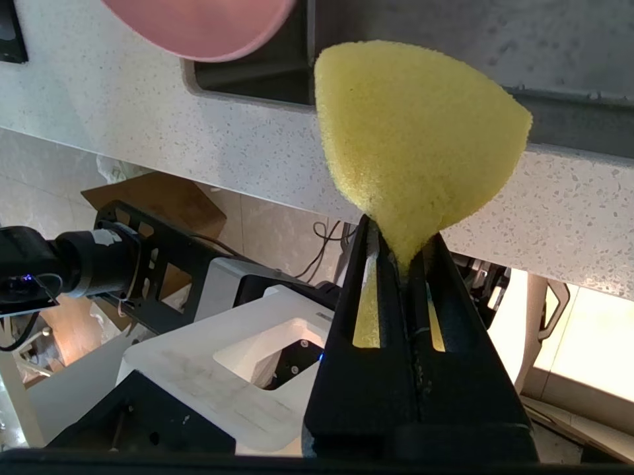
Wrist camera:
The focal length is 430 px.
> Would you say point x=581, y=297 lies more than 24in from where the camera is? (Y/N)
Y
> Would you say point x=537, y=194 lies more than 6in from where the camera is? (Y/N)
Y
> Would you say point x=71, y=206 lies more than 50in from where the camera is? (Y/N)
Y
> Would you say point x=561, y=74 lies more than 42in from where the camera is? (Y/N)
N
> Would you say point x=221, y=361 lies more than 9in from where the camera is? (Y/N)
Y
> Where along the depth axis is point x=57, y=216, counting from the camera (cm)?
I'd estimate 236.6cm.
